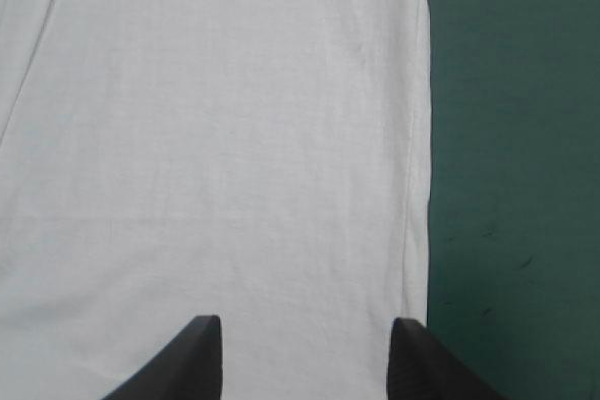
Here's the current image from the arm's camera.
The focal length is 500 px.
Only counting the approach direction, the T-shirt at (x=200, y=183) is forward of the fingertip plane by 20.1 cm.
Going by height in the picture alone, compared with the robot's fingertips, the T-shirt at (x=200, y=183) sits higher.
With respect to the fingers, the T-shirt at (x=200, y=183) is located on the left.
